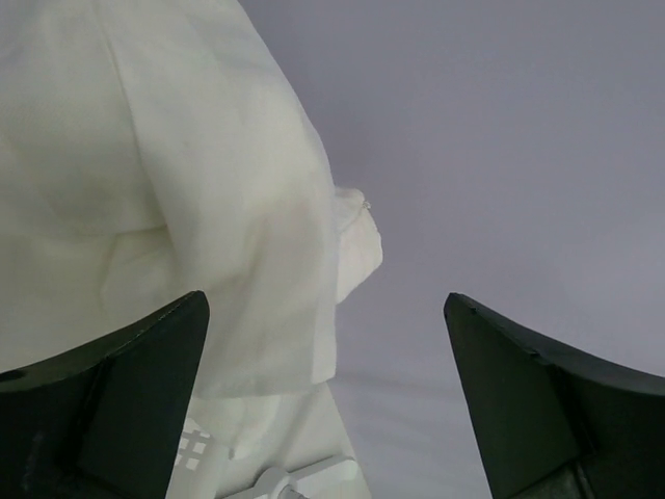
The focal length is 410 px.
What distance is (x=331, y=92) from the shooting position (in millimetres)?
389

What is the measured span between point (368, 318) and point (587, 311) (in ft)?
0.773

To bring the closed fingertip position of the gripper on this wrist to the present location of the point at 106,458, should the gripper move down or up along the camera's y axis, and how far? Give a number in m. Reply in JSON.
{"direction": "down", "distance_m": 0.023}

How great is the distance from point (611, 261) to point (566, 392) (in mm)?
350

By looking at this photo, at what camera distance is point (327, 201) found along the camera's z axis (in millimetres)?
221

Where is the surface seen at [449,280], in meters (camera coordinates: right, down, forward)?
(0.124, 0.029, 0.434)

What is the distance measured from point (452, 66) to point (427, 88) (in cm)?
2.7

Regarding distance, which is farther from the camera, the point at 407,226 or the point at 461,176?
the point at 407,226

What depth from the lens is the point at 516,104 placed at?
0.332 m

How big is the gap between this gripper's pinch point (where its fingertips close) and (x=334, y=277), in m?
0.076

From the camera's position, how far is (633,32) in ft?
0.926

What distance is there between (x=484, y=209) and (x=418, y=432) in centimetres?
34.8

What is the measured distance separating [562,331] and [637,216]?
134 millimetres

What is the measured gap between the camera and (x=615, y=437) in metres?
0.062

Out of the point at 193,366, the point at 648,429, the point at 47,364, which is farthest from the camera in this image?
the point at 193,366

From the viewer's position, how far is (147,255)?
20.6 centimetres

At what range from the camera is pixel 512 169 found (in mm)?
356

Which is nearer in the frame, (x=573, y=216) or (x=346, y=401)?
(x=573, y=216)

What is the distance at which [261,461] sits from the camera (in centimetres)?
45.5

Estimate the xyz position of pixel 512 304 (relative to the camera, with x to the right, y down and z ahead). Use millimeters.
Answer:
(185, 53, 417)

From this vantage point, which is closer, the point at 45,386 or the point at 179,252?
the point at 45,386

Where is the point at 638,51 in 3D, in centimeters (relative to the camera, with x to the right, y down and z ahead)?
(21.7, -14.4, 28.5)

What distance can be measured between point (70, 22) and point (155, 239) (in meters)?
0.101

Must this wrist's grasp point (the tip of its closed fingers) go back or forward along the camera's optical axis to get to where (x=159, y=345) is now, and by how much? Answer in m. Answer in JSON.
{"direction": "back", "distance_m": 0.041}

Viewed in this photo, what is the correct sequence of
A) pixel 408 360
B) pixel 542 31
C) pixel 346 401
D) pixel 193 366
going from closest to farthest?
pixel 193 366
pixel 542 31
pixel 408 360
pixel 346 401

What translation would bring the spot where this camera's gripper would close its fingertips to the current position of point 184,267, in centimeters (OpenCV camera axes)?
(-7.2, -1.2, 5.2)

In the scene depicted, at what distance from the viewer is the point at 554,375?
0.079 m
